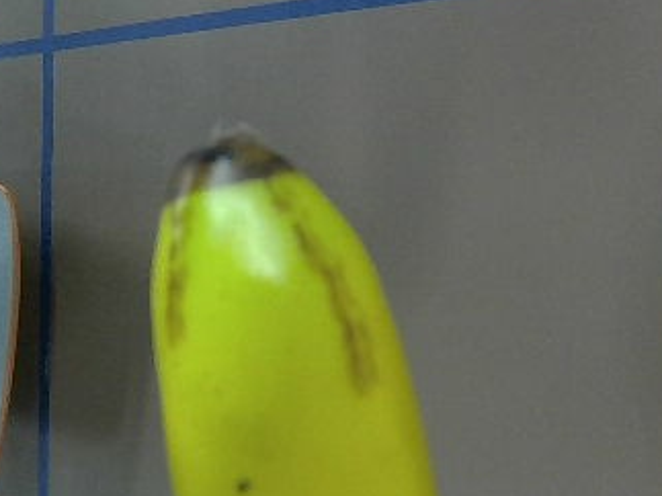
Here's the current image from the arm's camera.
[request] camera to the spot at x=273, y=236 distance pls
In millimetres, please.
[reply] about 118 mm
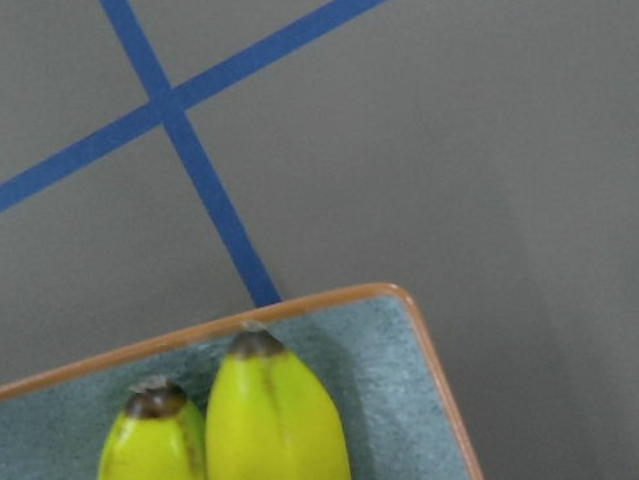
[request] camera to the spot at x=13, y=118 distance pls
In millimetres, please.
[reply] about 253 mm
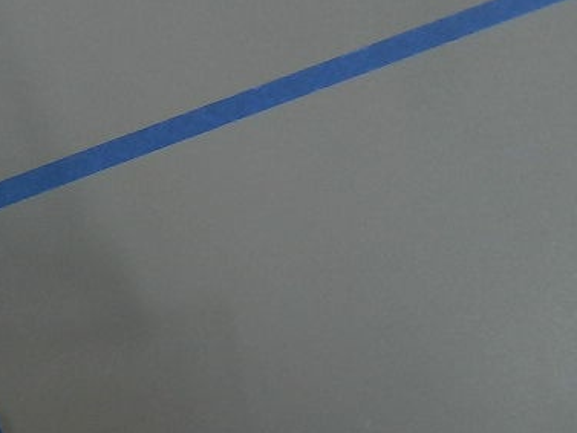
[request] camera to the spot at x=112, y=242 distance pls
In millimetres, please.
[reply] about 280 mm
